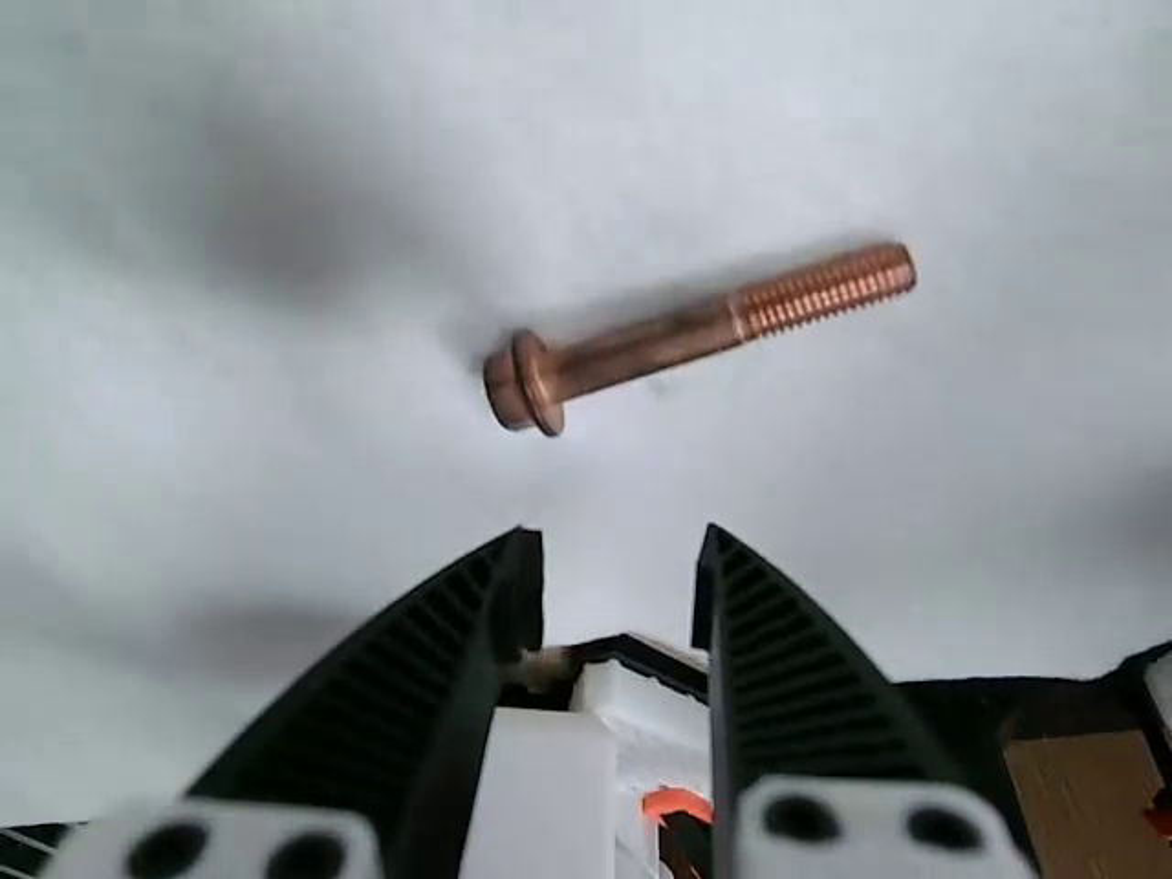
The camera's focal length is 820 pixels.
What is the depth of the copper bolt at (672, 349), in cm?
15.5
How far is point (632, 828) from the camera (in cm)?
28.8
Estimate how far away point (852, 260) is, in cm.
14.9
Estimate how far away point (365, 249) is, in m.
0.152
